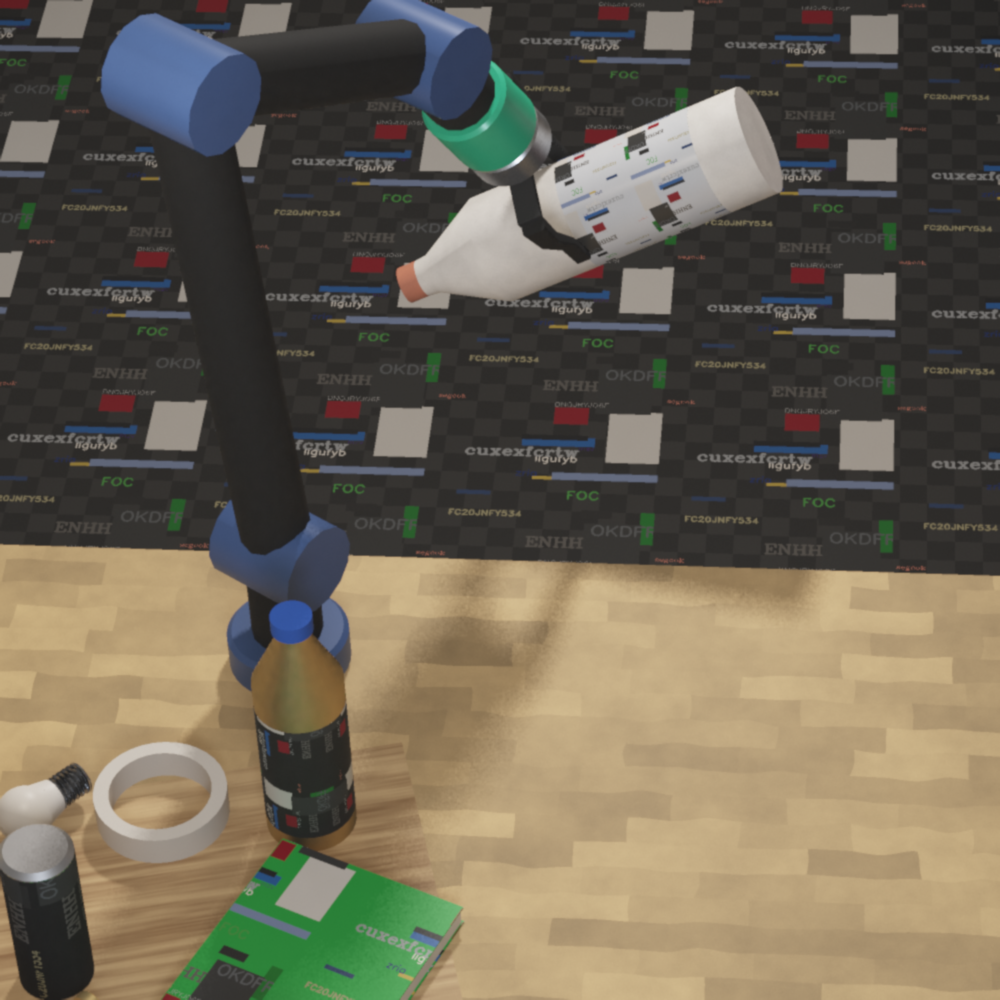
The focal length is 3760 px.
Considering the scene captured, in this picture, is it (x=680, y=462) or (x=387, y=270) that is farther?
(x=387, y=270)

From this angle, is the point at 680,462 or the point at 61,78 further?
the point at 61,78

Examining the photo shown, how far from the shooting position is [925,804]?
2.749 meters

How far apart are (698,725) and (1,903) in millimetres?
533

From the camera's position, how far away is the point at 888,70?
451.6cm

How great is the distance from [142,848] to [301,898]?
0.129 meters

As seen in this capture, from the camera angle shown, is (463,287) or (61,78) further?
(61,78)

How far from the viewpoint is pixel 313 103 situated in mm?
2578

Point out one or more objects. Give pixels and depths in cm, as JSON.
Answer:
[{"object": "can", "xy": [46, 912], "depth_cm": 257.3}, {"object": "bottle", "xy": [607, 202], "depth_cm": 290.2}]

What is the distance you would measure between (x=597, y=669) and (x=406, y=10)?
526 millimetres

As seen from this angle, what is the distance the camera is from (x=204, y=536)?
3.957 m

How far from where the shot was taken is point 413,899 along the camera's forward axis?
2678mm

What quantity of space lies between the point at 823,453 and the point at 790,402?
0.293ft

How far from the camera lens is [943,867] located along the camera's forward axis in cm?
270.3

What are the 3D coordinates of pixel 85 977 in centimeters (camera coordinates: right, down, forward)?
(-29.1, 33.5, 263.8)

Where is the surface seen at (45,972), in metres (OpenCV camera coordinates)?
(-0.316, 0.329, 2.615)

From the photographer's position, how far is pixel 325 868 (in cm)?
270.2

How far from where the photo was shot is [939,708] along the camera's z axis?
282.0 cm
